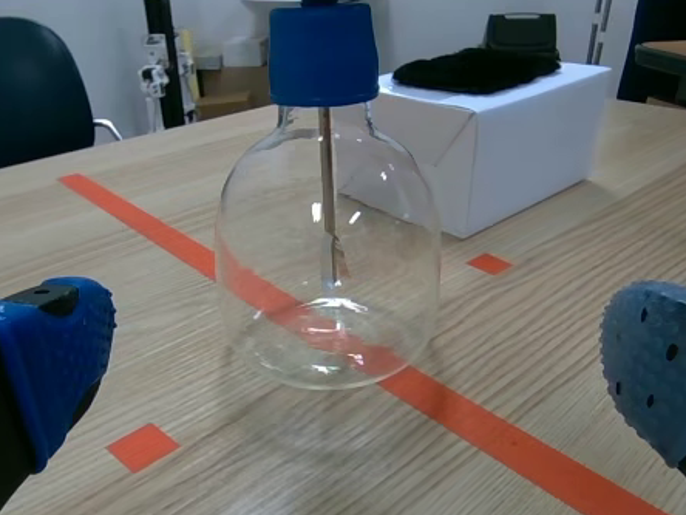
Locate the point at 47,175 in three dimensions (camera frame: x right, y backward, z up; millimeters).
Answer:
(-255, -512, 71)

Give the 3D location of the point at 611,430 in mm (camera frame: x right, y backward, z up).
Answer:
(107, -244, -69)

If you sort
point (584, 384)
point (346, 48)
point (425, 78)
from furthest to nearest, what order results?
point (425, 78)
point (584, 384)
point (346, 48)

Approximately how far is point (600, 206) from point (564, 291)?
126 mm

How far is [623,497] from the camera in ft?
0.706

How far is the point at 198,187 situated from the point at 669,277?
328mm

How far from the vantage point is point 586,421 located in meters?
0.250

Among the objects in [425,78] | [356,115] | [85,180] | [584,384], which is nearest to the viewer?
[356,115]

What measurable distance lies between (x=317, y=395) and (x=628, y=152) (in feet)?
1.310

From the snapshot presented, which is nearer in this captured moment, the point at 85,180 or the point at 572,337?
the point at 572,337

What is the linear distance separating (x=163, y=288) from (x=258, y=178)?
143 millimetres

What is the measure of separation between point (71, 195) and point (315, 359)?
0.321 m

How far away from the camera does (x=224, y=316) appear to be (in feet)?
0.840

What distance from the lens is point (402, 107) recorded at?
386mm

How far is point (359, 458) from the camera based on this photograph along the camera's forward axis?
231mm

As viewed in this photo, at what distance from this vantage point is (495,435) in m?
0.242

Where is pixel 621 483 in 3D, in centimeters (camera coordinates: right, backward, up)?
(10.2, -22.1, -8.2)

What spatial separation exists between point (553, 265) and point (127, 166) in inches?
14.29

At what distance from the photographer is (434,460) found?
0.230 meters

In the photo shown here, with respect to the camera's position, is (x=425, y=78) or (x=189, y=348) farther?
(x=425, y=78)

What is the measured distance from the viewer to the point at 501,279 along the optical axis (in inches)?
13.71

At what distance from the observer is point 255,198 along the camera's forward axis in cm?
22.7

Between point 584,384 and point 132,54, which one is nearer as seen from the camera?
point 584,384
